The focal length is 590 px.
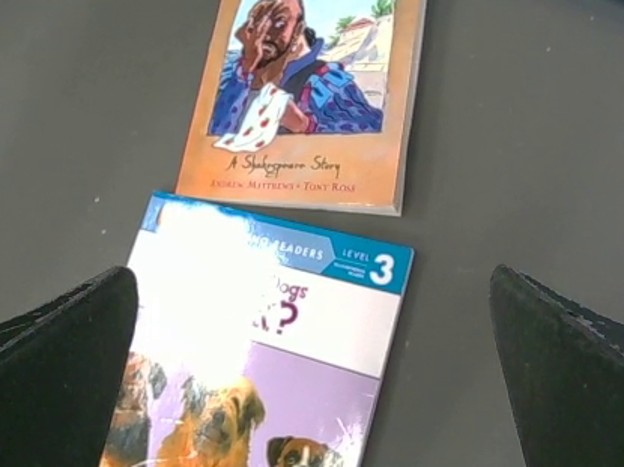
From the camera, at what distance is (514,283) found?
0.430 feet

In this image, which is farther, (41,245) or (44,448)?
(41,245)

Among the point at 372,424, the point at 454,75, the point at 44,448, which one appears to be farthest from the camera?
the point at 454,75

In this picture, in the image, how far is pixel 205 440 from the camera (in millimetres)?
295

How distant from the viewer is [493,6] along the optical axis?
0.31 metres

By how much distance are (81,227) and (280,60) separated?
0.501ft

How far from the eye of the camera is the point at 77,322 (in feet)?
0.38

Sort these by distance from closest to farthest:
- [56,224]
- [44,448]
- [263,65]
[44,448]
[263,65]
[56,224]

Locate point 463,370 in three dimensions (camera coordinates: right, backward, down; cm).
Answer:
(7.0, -27.2, 6.2)

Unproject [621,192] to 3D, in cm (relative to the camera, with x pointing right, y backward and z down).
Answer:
(14.5, -27.0, -1.9)

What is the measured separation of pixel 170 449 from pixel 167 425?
1.2 centimetres

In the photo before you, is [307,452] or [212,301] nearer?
[307,452]

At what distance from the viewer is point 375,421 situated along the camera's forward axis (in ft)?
0.91

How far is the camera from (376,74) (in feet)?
0.99

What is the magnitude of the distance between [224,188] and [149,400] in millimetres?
117

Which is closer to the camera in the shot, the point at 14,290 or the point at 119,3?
the point at 14,290

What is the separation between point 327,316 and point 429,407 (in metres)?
0.06

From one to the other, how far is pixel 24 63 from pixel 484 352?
0.35 metres

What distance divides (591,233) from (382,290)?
101 millimetres

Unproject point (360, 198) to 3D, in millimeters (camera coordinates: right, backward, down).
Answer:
(24, -290, -17)

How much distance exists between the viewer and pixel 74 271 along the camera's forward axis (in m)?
0.35

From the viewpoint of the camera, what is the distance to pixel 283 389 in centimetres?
29.0

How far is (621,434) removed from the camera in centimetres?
8.5
